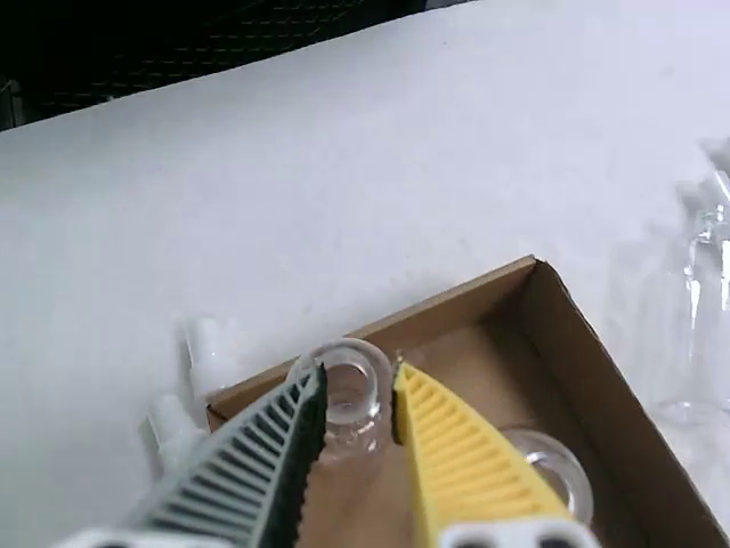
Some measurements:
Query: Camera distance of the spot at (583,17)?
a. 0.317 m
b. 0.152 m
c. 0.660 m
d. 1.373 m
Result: a.
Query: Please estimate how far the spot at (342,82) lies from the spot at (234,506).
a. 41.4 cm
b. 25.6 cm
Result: b.
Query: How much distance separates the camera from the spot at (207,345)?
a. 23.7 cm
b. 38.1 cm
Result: a.
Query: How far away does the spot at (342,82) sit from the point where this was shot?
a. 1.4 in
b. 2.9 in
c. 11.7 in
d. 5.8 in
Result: c.
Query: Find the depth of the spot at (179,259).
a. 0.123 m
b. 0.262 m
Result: b.
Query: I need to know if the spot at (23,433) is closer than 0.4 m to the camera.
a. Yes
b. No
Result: a.
